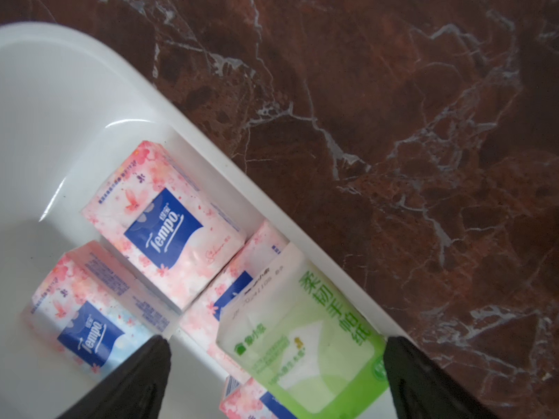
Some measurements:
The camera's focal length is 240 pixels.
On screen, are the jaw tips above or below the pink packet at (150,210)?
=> below
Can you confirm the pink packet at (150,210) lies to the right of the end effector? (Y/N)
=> N
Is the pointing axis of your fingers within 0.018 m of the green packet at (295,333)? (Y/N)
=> Y
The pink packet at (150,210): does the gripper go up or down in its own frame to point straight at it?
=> up
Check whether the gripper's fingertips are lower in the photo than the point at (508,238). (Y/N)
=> Y
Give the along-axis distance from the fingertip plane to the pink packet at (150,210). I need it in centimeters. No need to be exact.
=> 5
